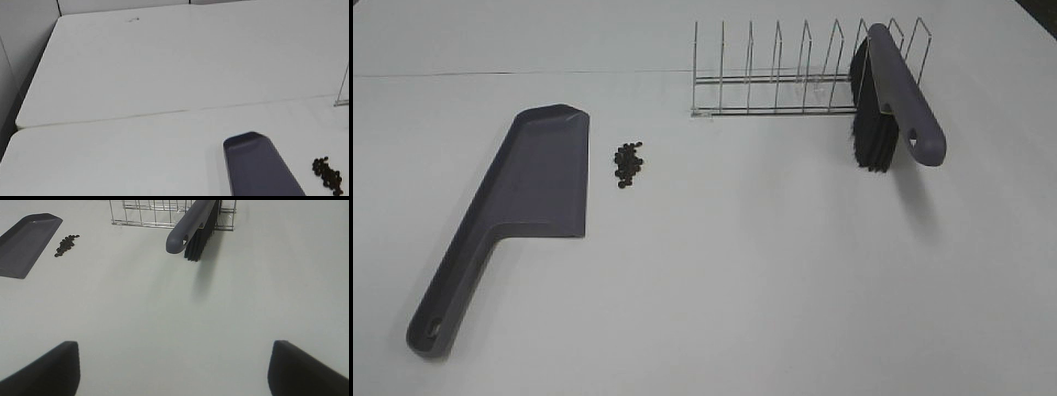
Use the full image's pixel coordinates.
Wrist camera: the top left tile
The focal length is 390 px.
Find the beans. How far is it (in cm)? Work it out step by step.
Location: (328, 176)
Edge pixels: (316, 158), (342, 193)
Apparent size = √((342 − 316)² + (193 − 158)²) = 44 px
Physical size ≈ 6.3 cm
Distance = focal length × physical size ÷ apparent size = 390 × 6.3 ÷ 44 = 55.8 cm
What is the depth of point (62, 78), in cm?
77.6
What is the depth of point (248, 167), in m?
0.557
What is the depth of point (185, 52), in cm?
83.0
